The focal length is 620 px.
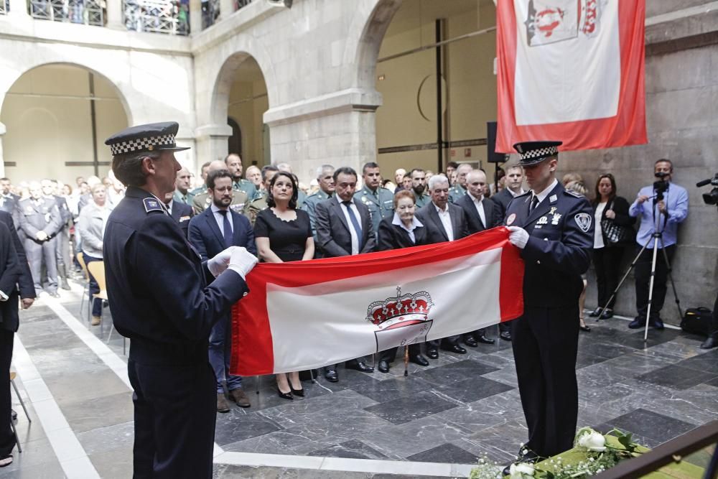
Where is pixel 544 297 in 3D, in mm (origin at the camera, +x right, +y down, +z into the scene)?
(1053, 330, 3504)

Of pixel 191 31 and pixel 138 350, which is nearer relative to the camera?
pixel 138 350

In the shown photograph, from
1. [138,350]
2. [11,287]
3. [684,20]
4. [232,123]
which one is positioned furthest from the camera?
[232,123]

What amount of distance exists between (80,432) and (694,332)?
20.5ft

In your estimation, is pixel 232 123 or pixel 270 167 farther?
pixel 232 123

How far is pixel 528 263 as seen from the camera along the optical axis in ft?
11.9

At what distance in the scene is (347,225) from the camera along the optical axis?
6.23 meters

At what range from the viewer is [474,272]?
429 cm

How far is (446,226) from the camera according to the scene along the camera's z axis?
639 cm

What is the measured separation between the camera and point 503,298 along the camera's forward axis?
4160 mm

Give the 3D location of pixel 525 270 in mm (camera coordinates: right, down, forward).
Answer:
(984, 182, 3643)

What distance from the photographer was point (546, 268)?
3500mm

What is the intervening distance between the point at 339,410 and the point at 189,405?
270 cm

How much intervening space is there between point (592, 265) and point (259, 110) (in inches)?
813

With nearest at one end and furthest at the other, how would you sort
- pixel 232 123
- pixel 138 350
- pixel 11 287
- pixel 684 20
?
pixel 138 350 < pixel 11 287 < pixel 684 20 < pixel 232 123

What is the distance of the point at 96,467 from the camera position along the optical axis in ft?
13.2

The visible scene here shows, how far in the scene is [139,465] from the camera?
259 centimetres

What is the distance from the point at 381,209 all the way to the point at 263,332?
13.1 feet

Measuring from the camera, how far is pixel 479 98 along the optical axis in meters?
16.8

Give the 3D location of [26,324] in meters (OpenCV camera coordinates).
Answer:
(-4.57, 1.16, 8.48)

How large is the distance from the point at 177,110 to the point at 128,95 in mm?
1479

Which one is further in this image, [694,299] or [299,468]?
[694,299]

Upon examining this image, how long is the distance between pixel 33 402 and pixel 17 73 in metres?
13.6
